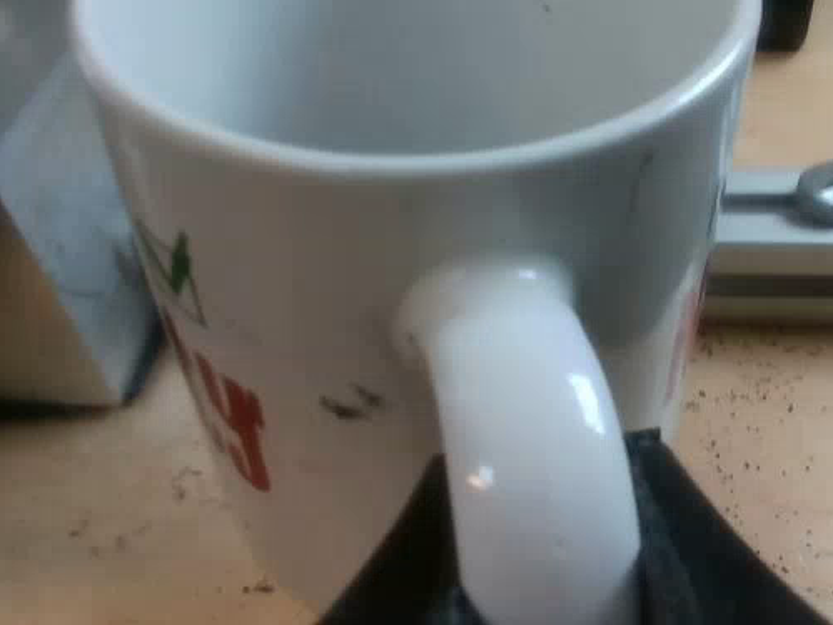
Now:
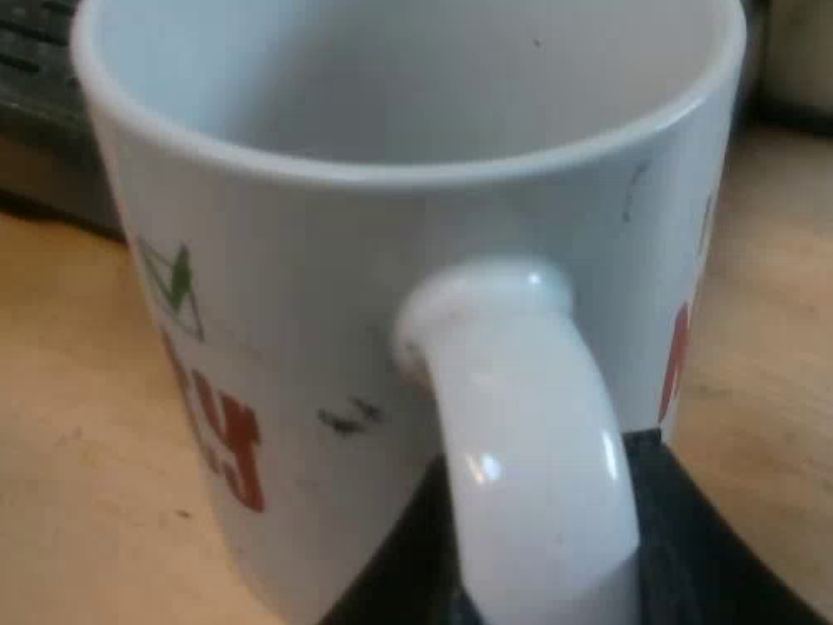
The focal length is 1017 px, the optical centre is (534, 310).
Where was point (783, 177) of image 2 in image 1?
out of view
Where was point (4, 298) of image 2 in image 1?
out of view
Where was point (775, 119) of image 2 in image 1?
out of view
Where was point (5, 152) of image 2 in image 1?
out of view
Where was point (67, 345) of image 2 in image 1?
out of view
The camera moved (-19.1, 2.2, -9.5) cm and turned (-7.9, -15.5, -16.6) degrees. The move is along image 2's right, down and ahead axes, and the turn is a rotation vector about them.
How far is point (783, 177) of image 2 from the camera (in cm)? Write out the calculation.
Same point in image 1: out of view, so can't triangulate
Estimated depth ~ 39.1 cm
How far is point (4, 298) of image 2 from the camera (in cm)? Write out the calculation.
Same point in image 1: out of view, so can't triangulate
Estimated depth ~ 38.3 cm
